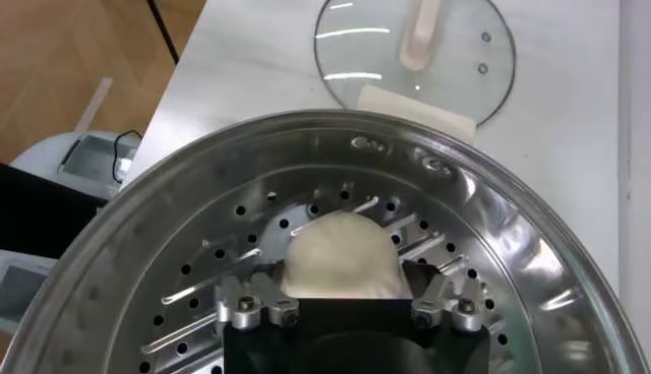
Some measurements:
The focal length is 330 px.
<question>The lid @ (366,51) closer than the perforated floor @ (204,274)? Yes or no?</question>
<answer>no</answer>
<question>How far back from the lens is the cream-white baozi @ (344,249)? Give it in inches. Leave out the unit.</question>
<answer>9.0</answer>
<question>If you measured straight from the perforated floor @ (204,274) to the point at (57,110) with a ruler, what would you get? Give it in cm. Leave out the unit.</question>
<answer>142.6</answer>
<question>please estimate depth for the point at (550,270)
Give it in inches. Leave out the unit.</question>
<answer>7.1</answer>
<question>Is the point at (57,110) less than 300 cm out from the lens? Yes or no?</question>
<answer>yes</answer>
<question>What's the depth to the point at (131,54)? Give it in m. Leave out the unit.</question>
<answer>1.327</answer>
